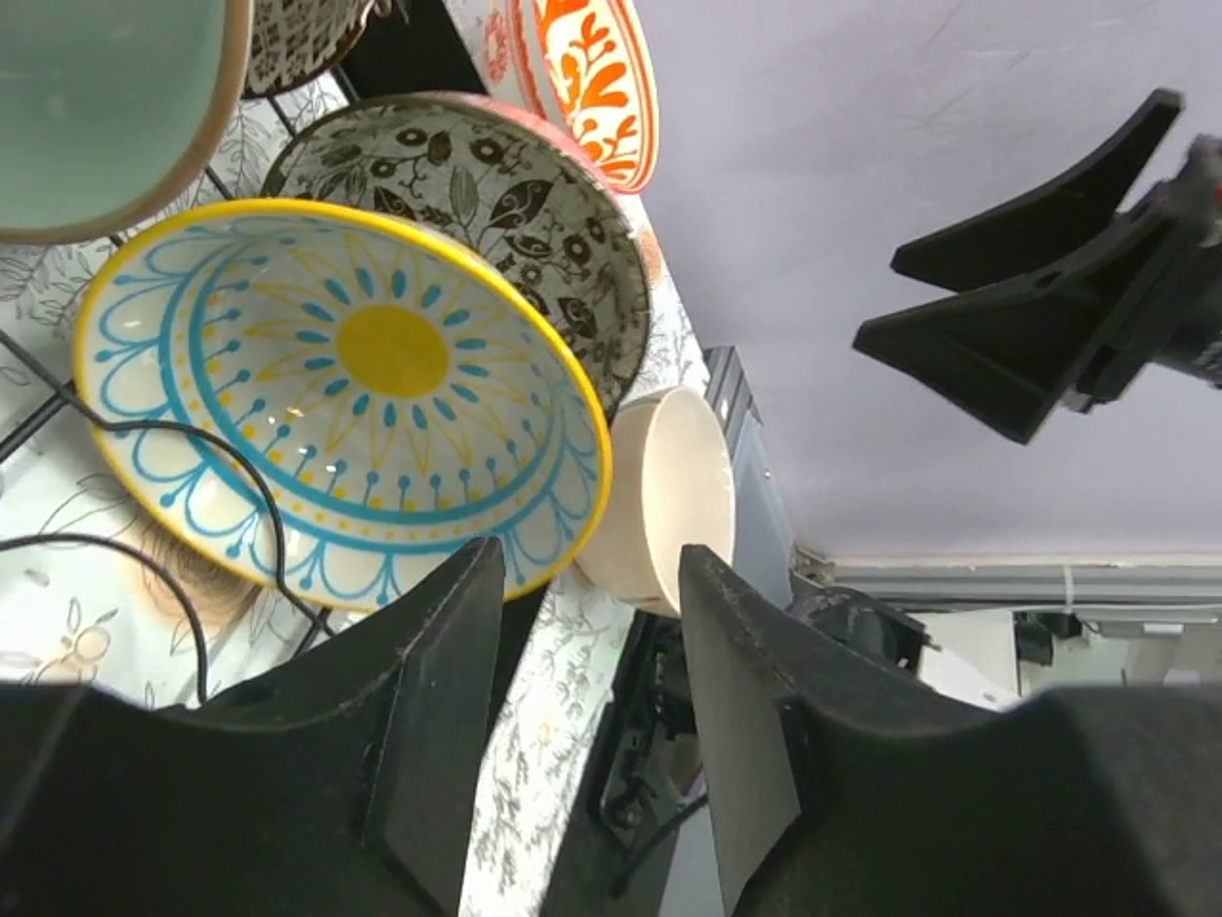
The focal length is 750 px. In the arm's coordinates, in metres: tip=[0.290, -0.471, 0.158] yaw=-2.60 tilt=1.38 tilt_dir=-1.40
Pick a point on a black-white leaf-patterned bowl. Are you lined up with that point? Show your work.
Black-white leaf-patterned bowl: pixel (468, 167)
Spot straight below the gripper: (187, 588)
Error right in the image ~ 0.026 m
Error up in the image ~ 0.130 m
Image right, in the arm's axes = (cos(yaw), sin(yaw)) = (cos(-2.60), sin(-2.60)) = (-0.857, -0.516)
Image up, in the arm's axes = (-sin(yaw), cos(yaw)) = (0.516, -0.857)
Move = error right * image right + error up * image up = 0.026 * (-0.857, -0.516) + 0.130 * (0.516, -0.857) = (0.045, -0.125) m
Goal = tip + move = (0.290, -0.471) + (0.045, -0.125) = (0.335, -0.596) m
Distance to move = sqrt(0.045**2 + (-0.125)**2) = 0.133 m
Lined up (within 0.02 m)? 0.133 >= 0.02, so no
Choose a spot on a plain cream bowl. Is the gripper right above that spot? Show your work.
Plain cream bowl: pixel (673, 486)
Spot straight below the gripper: (187, 588)
Error right in the image ~ 0.257 m
Error up in the image ~ 0.082 m
Image right, in the arm's axes = (cos(yaw), sin(yaw)) = (cos(-2.60), sin(-2.60)) = (-0.857, -0.516)
Image up, in the arm's axes = (-sin(yaw), cos(yaw)) = (0.516, -0.857)
Move = error right * image right + error up * image up = 0.257 * (-0.857, -0.516) + 0.082 * (0.516, -0.857) = (-0.178, -0.203) m
Goal = tip + move = (0.290, -0.471) + (-0.178, -0.203) = (0.112, -0.674) m
Distance to move = sqrt((-0.178)**2 + (-0.203)**2) = 0.270 m
Lined up (within 0.02 m)? 0.270 >= 0.02, so no
